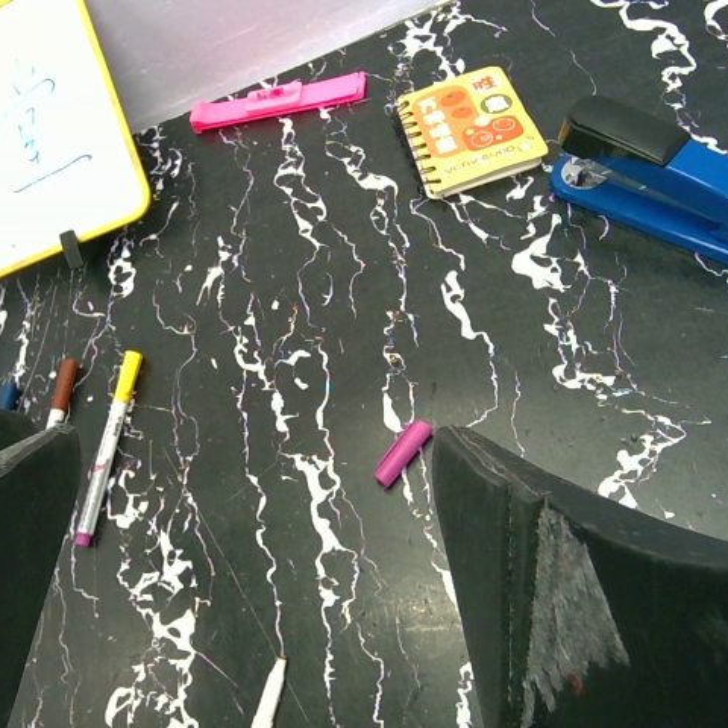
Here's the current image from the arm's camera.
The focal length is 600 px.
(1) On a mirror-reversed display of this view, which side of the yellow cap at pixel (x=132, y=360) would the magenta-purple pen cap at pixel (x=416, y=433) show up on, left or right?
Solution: Left.
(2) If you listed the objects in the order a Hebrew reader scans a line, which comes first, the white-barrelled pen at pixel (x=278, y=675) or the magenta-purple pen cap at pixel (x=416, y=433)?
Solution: The magenta-purple pen cap.
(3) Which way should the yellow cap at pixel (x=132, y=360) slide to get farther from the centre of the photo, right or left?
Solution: Left.
